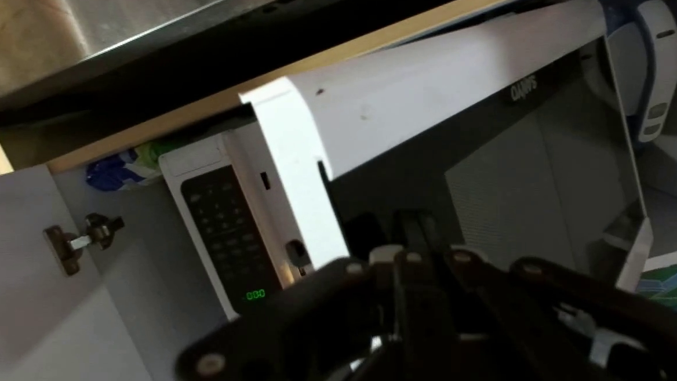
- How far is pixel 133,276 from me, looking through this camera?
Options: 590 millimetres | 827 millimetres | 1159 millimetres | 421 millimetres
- 590 millimetres
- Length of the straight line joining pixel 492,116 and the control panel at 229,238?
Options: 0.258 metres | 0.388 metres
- 0.388 metres
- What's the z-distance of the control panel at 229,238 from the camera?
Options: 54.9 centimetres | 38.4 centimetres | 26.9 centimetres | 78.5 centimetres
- 54.9 centimetres
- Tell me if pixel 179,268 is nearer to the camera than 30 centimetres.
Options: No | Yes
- No
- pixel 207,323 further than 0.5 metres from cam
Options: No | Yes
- Yes
